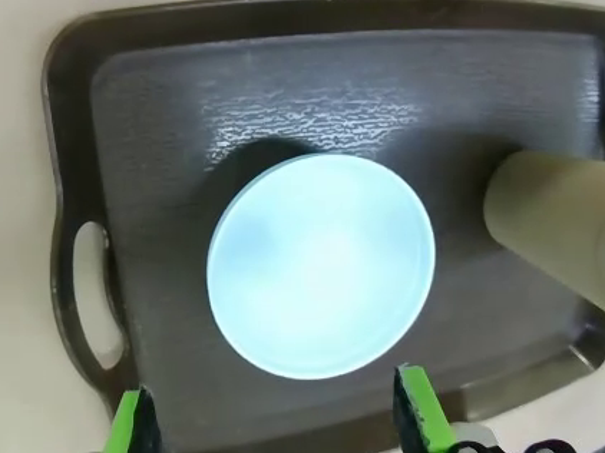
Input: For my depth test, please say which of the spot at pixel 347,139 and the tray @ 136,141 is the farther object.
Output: That would be the spot at pixel 347,139.
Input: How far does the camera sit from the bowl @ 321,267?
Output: It's 283mm away.
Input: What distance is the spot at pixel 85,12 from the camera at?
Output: 223mm from the camera.
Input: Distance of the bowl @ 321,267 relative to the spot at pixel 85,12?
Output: It comes to 181mm.
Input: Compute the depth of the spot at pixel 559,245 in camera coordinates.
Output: The camera is 277mm from the spot at pixel 559,245.
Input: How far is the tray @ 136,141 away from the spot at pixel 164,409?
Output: 167mm
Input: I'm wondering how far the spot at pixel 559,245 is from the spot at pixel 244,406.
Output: Around 220mm.
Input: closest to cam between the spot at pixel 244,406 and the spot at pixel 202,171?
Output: Pretty sure it's the spot at pixel 202,171.
